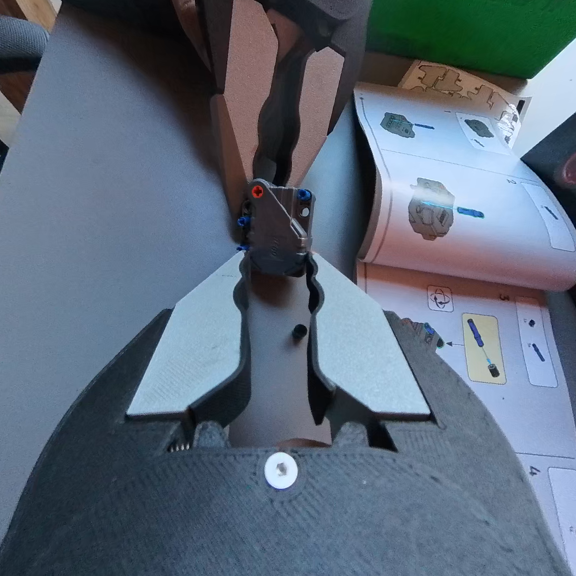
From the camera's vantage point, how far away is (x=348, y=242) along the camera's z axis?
0.611ft

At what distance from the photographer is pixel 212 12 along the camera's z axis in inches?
4.57

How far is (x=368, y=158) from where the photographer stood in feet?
0.700

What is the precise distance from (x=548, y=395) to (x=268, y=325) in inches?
6.58

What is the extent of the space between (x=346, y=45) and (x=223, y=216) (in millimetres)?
119

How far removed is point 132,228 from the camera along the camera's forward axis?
0.555 ft

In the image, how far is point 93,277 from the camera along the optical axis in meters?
0.156

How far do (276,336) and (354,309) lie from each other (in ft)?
0.239

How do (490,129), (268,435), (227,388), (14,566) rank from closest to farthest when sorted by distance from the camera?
1. (14,566)
2. (227,388)
3. (268,435)
4. (490,129)

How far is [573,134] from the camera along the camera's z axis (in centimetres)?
18.0

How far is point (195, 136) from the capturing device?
199 mm

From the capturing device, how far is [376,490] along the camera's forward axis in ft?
0.160

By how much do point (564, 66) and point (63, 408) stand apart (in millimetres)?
511

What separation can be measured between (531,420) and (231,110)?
0.232 m

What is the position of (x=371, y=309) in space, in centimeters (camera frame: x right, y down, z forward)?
(2.8, 0.7, 9.6)

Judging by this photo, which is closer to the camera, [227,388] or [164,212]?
[227,388]

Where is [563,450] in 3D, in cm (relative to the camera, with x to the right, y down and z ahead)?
(14.9, 8.8, 15.8)

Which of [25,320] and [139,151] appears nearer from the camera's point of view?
[25,320]

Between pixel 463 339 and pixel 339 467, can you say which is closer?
pixel 339 467

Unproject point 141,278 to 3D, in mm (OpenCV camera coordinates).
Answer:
(-87, -6, 160)

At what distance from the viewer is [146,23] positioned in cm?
21.9

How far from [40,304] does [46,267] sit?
22mm

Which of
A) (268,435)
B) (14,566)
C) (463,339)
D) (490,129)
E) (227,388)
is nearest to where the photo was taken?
(14,566)
